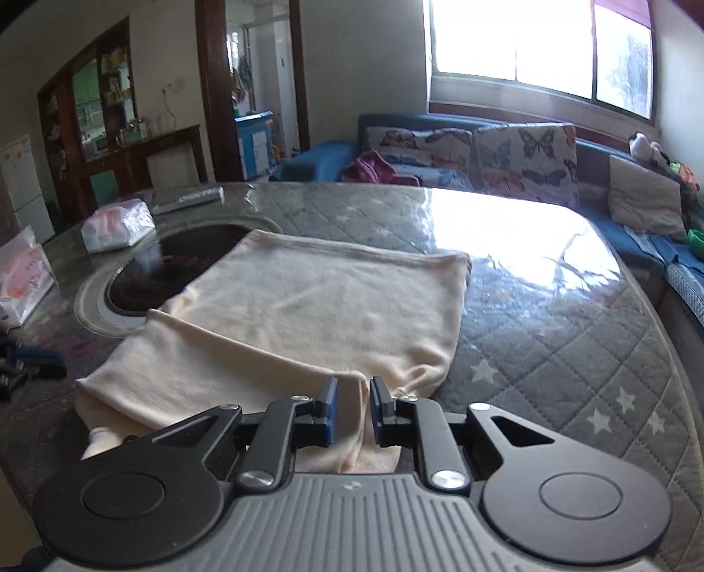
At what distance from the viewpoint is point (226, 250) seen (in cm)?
41.9

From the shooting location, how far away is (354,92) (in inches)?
68.07

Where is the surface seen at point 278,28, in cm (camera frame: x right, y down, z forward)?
(-91.8, -353.5, 299.0)

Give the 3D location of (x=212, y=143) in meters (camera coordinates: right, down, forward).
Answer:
(-1.082, -1.272, 2.177)

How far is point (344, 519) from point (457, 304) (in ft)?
0.821

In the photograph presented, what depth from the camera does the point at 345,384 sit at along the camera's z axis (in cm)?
15.9

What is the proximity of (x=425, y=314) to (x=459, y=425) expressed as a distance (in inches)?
7.55

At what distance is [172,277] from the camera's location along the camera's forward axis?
0.373 metres

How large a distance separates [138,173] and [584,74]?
3.523 m

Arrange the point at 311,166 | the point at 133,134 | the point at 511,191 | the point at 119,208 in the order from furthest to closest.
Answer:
the point at 133,134 > the point at 511,191 > the point at 311,166 > the point at 119,208

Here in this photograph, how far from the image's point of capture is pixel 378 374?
223mm

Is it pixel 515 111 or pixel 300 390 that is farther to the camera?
pixel 515 111

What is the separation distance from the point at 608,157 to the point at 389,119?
136.0cm

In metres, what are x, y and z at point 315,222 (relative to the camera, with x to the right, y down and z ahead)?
(-0.052, -0.121, 0.465)

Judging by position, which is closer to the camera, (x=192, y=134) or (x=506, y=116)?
(x=506, y=116)

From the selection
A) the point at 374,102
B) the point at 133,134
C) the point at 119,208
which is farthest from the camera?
the point at 133,134

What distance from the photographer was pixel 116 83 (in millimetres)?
2071

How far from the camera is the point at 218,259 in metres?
0.400

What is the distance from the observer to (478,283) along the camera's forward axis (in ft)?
1.053

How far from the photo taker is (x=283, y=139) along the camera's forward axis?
3881mm

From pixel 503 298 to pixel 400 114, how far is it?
5.851ft

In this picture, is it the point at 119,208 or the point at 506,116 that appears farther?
the point at 506,116

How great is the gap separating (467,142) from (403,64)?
64.3 cm
